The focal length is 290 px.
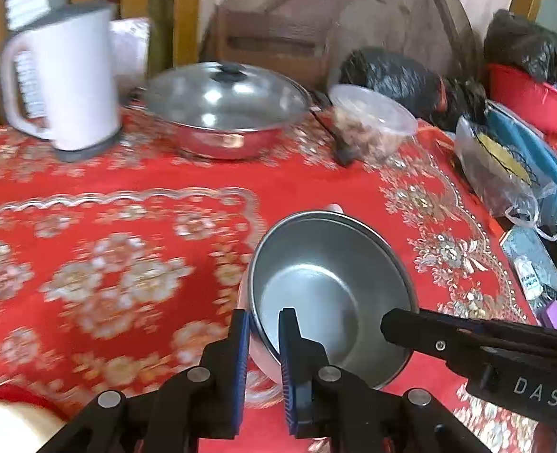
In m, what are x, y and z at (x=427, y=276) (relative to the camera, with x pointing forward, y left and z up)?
(0.360, -0.204, -0.065)

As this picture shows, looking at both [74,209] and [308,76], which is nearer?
[74,209]

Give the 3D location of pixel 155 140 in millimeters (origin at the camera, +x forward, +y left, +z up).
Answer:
(447, 204, 147)

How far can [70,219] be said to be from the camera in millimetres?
313

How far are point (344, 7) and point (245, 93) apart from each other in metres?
0.718

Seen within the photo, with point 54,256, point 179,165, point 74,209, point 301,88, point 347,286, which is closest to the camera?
point 347,286

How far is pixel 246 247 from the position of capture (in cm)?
33.8

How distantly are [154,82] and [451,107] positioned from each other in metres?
0.869

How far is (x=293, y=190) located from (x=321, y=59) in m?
0.725

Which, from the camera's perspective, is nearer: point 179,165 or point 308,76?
point 179,165

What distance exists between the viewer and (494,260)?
413 mm

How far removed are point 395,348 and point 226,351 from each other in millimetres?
101

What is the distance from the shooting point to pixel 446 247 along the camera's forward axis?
0.404m

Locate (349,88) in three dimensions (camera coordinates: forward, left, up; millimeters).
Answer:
(509, -137, 264)

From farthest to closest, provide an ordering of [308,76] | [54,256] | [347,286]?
[308,76], [54,256], [347,286]

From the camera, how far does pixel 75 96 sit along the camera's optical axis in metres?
0.321

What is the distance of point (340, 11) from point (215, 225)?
0.974 m

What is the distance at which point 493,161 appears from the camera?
45.6 cm

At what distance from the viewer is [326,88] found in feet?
3.178

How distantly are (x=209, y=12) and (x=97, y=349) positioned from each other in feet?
3.309

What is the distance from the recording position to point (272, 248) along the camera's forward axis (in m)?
0.156

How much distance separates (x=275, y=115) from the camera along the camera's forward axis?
47.4 cm
